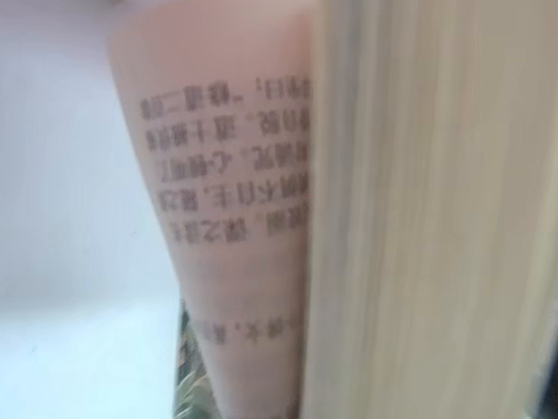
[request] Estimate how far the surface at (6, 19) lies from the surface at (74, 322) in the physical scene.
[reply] 165 mm or so.
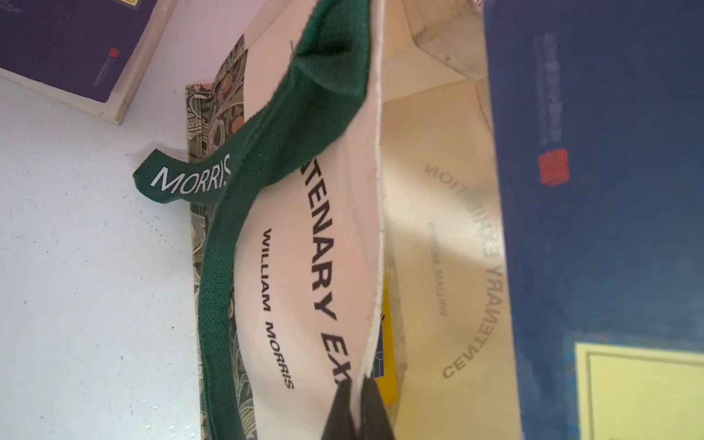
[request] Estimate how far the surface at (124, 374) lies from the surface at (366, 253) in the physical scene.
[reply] 233 mm or so.
